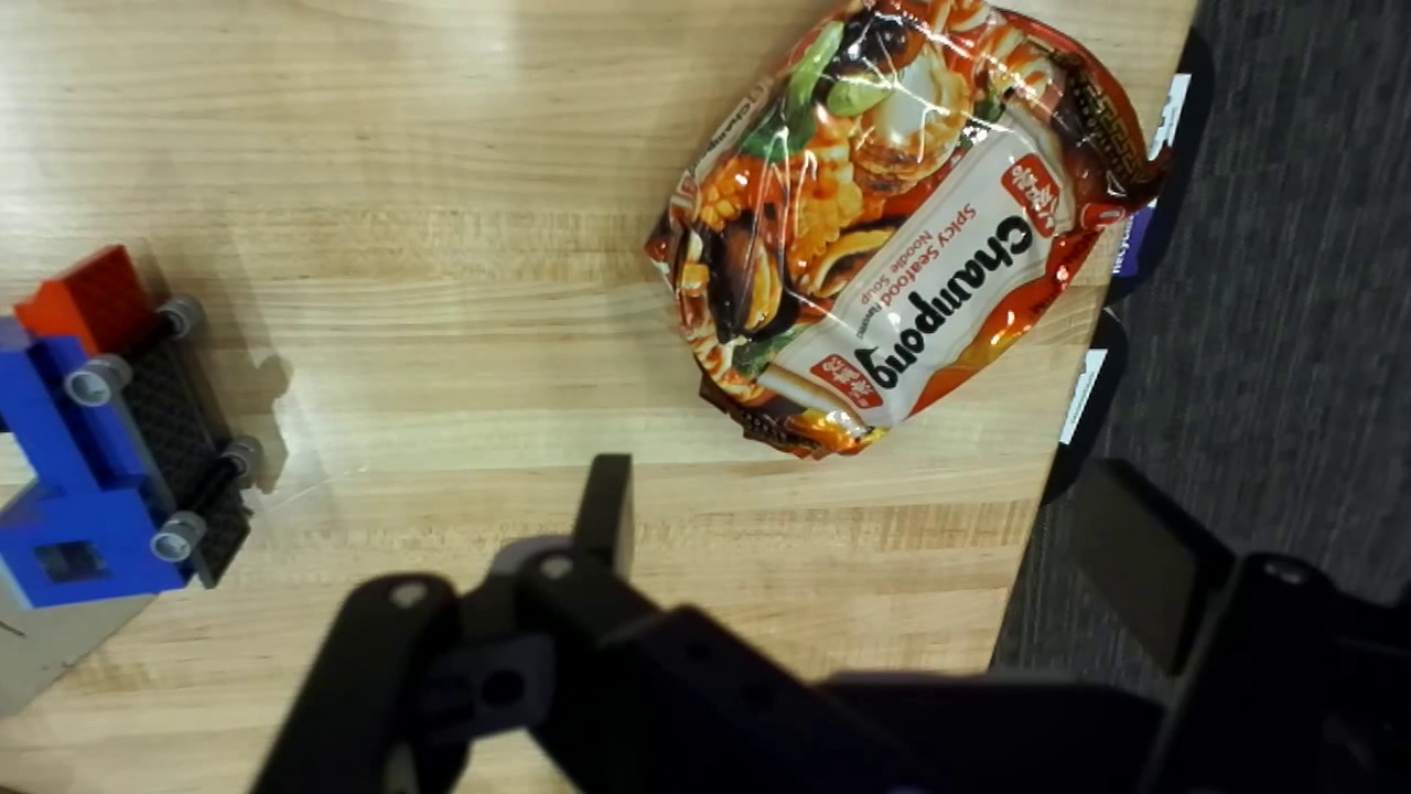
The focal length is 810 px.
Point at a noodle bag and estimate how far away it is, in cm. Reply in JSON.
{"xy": [892, 222], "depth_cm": 25.7}
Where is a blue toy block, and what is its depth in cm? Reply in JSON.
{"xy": [88, 475], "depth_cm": 24.0}
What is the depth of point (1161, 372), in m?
1.64
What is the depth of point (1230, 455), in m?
1.79
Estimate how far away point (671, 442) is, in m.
0.33
